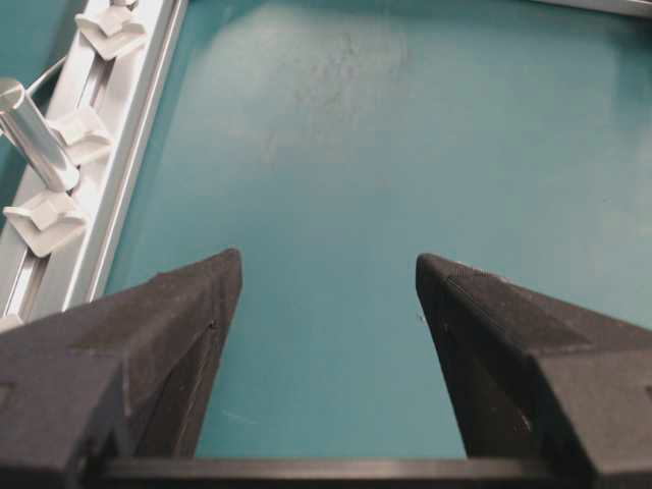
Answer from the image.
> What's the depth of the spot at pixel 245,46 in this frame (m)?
0.282 m from the camera.
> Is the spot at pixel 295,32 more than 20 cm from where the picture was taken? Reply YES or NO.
YES
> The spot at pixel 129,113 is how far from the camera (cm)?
Approximately 23.6 cm.
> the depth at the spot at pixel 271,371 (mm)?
231 mm, roughly.
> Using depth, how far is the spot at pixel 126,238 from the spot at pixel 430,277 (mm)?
Somewhere around 139 mm.
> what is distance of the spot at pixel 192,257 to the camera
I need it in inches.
The spot at pixel 192,257 sits about 9.7 in away.
